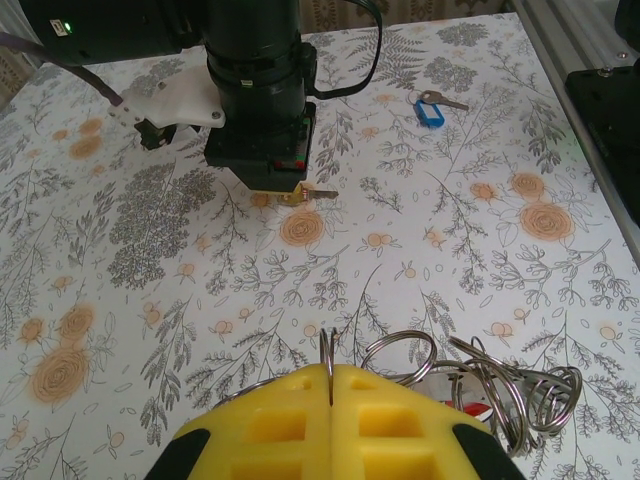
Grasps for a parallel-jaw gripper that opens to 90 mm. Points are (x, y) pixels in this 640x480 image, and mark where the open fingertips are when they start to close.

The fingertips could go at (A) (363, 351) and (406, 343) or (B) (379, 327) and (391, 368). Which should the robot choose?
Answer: B

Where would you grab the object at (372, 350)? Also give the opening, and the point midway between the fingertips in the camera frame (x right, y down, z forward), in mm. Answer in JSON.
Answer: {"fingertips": [[390, 324], [401, 363]], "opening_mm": 29, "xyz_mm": [50, 71, 270]}

